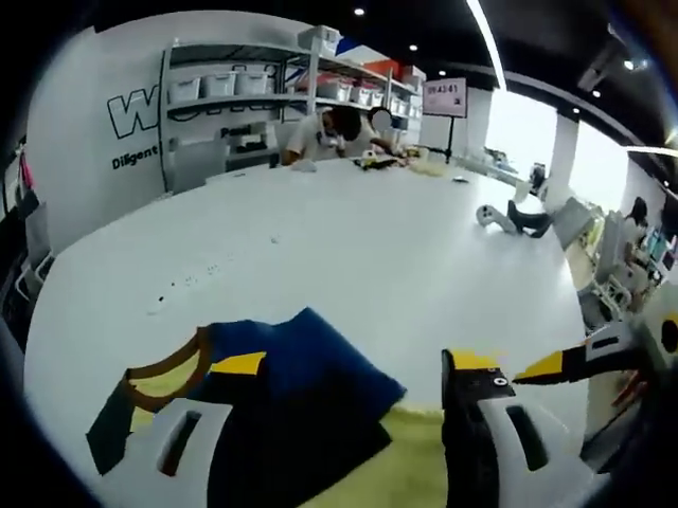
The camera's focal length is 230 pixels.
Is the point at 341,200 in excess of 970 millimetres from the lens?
No.
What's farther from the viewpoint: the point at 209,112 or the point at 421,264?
The point at 209,112.
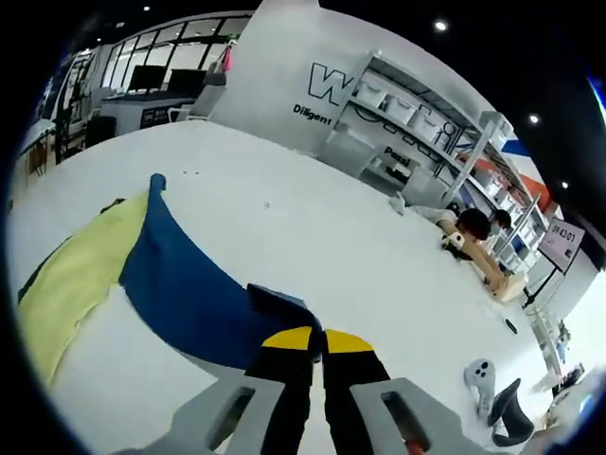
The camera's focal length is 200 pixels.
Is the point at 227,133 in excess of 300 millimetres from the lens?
Yes.
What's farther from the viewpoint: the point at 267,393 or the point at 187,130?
The point at 187,130.
